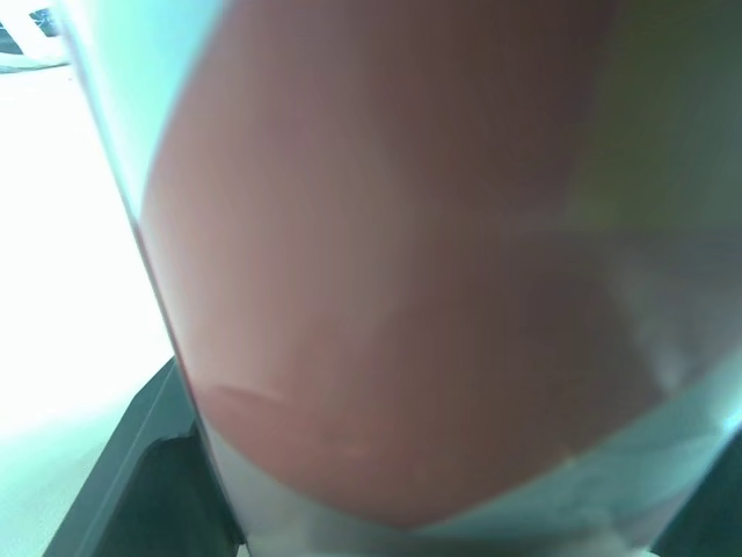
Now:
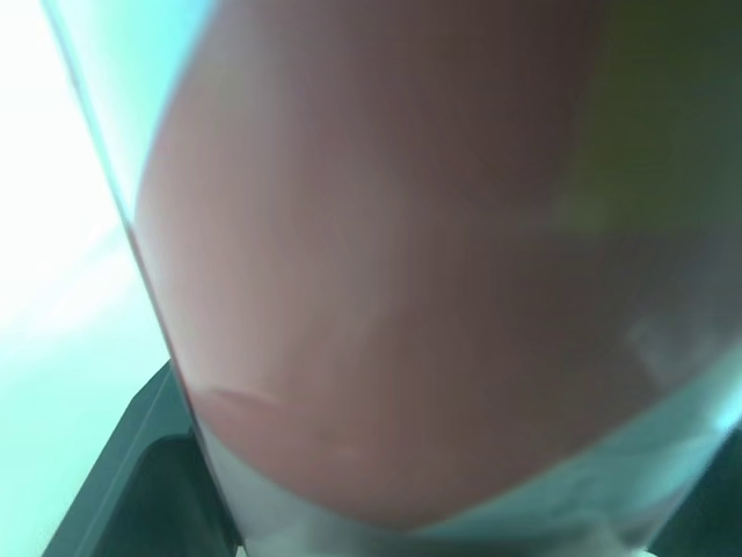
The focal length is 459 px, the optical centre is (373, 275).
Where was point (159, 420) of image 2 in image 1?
on the gripper
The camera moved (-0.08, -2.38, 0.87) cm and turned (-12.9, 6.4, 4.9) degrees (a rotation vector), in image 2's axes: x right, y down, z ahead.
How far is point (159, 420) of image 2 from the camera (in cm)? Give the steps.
Match in image 1: it moves with the camera, so can't triangulate
Depth by eye ≈ 6.5 cm
